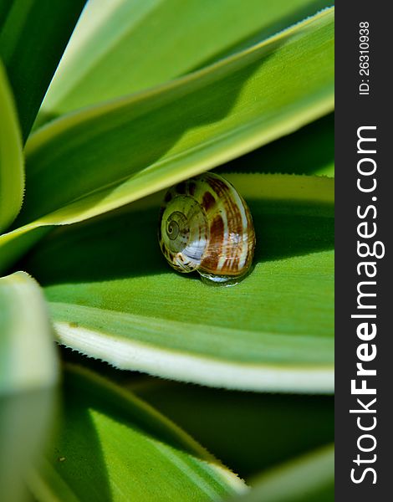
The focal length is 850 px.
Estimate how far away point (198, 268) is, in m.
0.142
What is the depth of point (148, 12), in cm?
15.9
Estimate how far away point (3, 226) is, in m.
0.137
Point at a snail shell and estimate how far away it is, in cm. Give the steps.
Position in the image: (207, 229)
Edges: (183, 181), (234, 283)
Size in pixels = √((234 − 183)² + (283 − 181)²) = 114 px
Physical size ≈ 1.9 cm
Depth = focal length × physical size / size in pixels = 850 × 1.9 / 114 = 14.2 cm
